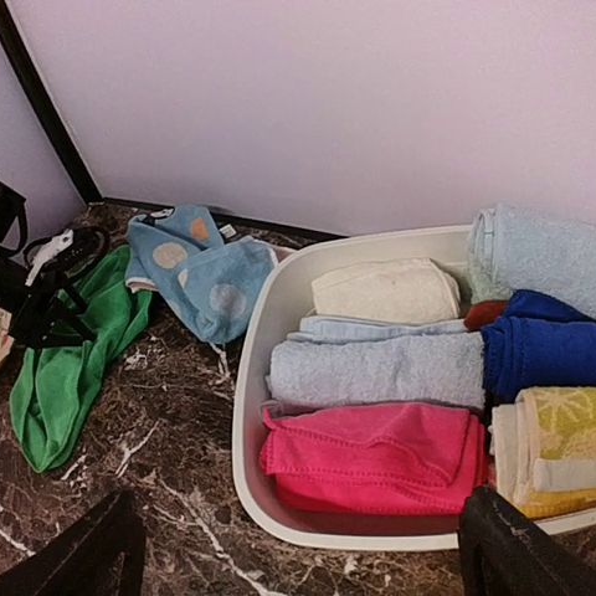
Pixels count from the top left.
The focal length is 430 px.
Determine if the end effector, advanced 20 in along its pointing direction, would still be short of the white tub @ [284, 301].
no

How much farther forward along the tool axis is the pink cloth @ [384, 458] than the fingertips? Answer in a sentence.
The approach-axis offset between the TCP and the pink cloth @ [384, 458] is 13.3 cm.

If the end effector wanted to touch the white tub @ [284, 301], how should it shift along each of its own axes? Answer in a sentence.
The fingertips will meet the white tub @ [284, 301] after a gripper-frame move of 1.5 cm left, 8.3 cm down and 29.0 cm forward.

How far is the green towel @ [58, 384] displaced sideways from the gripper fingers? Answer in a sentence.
The lateral move that lines the hand up with the green towel @ [58, 384] is 27.7 cm left.

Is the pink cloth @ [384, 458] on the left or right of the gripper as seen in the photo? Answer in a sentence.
Relative to the end effector, the pink cloth @ [384, 458] falls on the right.

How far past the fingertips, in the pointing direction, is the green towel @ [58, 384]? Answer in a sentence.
The along-axis distance from the fingertips to the green towel @ [58, 384] works out to 28.0 cm.

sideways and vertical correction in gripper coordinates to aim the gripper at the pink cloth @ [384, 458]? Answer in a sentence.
The in-plane displacement from the gripper axis to the pink cloth @ [384, 458] amounts to 5.5 cm right and 12.4 cm down.

